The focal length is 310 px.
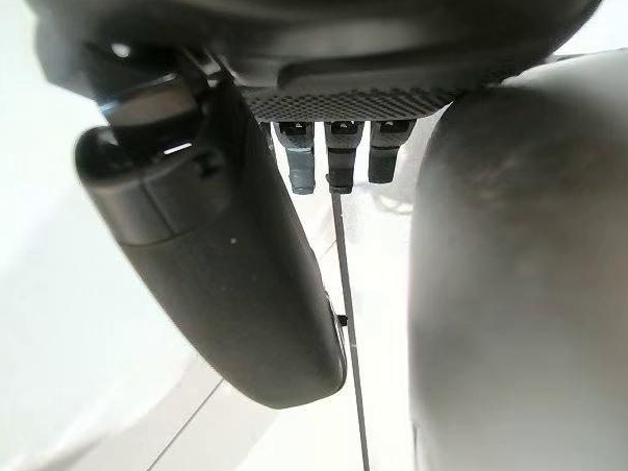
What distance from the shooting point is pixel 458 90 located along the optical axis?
7.3 centimetres

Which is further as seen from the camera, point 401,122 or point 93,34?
point 401,122

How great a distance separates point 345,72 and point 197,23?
2.8cm

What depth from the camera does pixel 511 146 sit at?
7.2 cm

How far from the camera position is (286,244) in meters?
0.065

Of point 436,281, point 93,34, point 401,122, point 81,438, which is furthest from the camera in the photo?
point 81,438

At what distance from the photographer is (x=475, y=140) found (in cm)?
8.0

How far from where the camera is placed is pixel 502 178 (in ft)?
0.225

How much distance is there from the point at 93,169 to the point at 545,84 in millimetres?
100

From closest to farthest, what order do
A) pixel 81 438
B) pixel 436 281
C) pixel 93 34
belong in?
pixel 93 34, pixel 436 281, pixel 81 438

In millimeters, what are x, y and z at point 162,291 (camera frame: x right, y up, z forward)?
(-29, -11, 60)

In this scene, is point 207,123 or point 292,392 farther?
point 292,392

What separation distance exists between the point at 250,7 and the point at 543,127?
0.212 ft

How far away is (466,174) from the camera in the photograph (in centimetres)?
7.5

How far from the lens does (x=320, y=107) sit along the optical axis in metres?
0.084

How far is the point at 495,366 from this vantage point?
5.1cm

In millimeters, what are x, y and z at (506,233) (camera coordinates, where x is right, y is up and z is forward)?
(37, 0, 61)

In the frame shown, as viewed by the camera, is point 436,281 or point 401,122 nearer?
point 436,281

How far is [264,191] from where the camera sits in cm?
5.9

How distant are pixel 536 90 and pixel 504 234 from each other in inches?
1.70

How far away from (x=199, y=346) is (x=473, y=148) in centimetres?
8.0

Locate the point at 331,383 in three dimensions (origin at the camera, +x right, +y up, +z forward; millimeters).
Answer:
(5, -42, 88)
